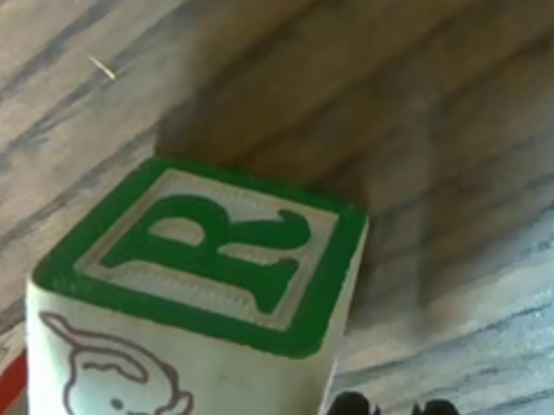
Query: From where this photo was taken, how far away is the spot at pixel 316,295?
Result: Around 81 millimetres.
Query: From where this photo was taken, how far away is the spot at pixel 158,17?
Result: Around 92 millimetres.
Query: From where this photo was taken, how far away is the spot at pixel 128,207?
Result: Around 91 millimetres.
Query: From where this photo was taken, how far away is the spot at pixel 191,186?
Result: Around 95 millimetres.
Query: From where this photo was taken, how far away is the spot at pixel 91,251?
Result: Around 84 millimetres.
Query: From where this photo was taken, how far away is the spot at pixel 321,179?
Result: Around 97 millimetres.
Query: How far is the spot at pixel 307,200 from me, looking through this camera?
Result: Around 95 millimetres.
